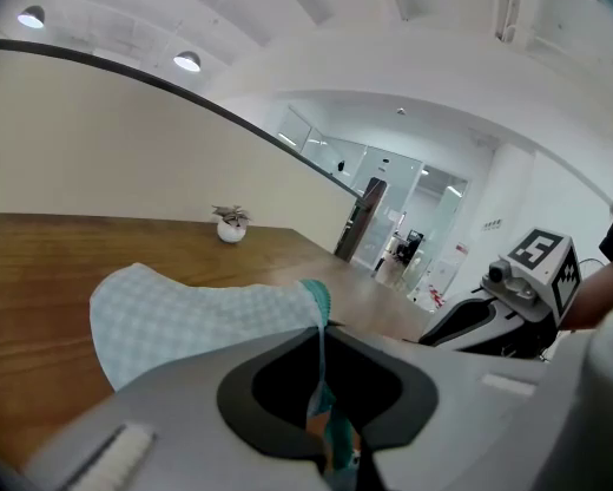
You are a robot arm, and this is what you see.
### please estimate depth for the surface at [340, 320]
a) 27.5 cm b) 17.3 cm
a

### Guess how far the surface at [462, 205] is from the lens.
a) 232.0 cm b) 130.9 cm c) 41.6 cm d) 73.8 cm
a

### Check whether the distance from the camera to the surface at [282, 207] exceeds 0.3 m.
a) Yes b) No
a

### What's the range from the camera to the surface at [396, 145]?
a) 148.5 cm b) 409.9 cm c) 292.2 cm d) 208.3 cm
c

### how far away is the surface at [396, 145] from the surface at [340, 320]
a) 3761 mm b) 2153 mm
a

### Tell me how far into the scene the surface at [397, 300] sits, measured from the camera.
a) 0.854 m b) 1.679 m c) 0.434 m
c

